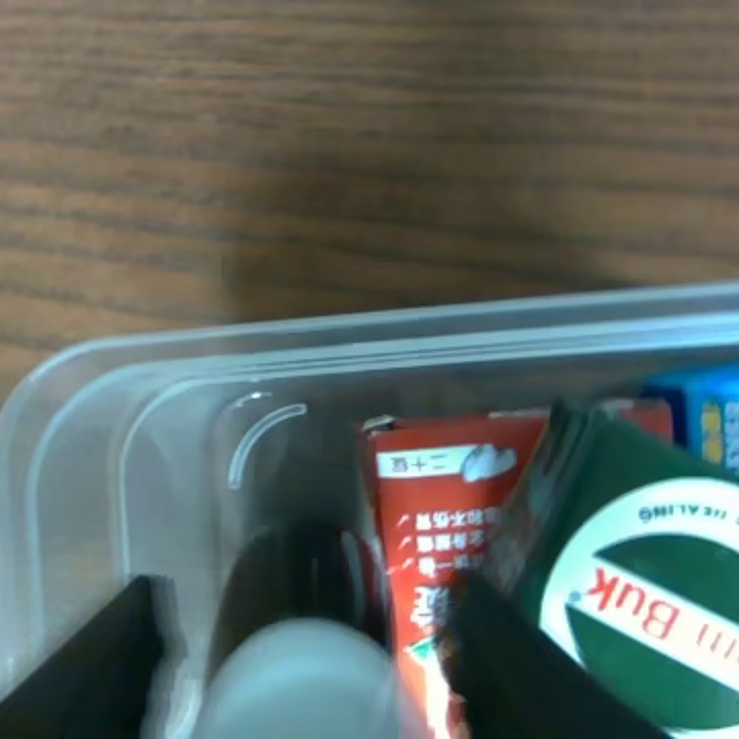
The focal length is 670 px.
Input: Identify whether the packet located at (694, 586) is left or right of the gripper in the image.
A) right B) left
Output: A
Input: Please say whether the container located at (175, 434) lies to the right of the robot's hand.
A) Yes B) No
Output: B
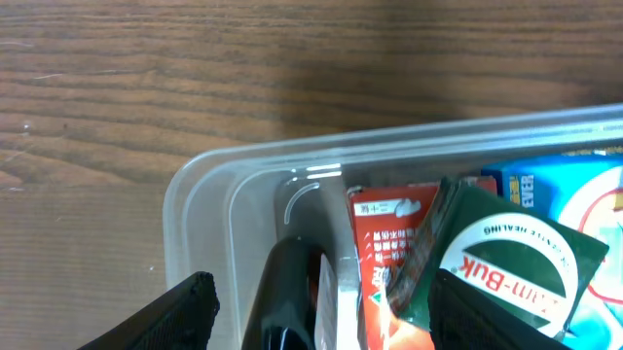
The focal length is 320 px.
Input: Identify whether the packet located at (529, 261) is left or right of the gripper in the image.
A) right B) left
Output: A
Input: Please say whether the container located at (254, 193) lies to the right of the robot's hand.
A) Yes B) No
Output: B
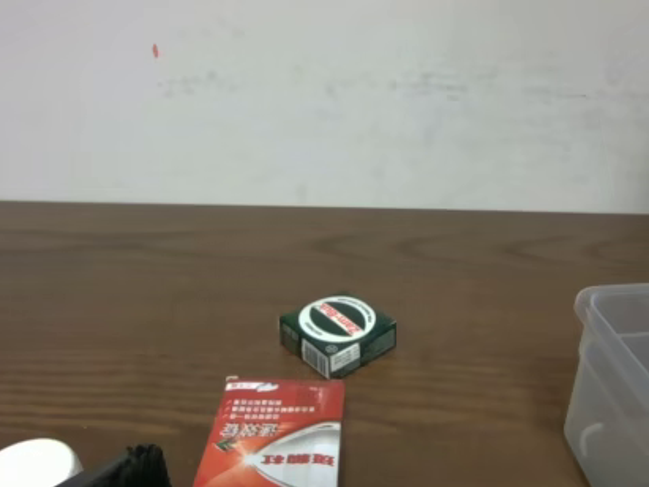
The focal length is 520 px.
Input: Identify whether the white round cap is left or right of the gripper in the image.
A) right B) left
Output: B
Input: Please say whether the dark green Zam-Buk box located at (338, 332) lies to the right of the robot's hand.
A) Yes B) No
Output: B
